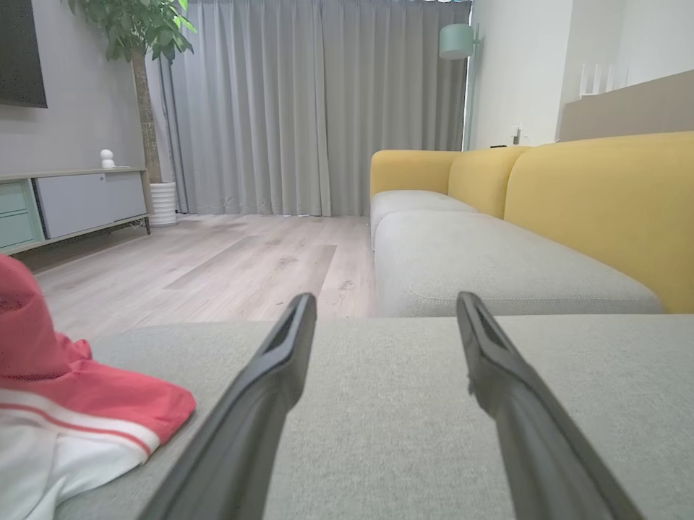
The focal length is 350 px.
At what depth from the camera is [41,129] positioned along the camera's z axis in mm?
2368

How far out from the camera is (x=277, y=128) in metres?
3.710

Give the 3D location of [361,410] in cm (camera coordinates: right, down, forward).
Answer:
(1.2, 12.7, 29.1)

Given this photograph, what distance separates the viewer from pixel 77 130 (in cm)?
265.7

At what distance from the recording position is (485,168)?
193.0cm

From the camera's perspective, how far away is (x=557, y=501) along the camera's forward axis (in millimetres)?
49

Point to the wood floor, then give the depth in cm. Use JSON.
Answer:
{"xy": [210, 261], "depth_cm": 215.5}

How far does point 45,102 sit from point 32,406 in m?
2.781

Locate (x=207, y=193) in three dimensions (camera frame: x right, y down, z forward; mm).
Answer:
(-1462, -695, 3916)

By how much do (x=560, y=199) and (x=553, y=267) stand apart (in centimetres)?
55.0

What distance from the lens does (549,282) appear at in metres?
0.684

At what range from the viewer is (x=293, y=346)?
84 millimetres

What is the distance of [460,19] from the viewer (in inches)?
132.71

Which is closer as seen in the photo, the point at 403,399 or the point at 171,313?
the point at 403,399

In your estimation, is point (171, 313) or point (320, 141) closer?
point (171, 313)

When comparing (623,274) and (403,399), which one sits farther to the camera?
(623,274)

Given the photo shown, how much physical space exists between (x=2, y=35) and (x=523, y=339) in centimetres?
289.4

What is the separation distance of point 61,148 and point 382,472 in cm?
310.6
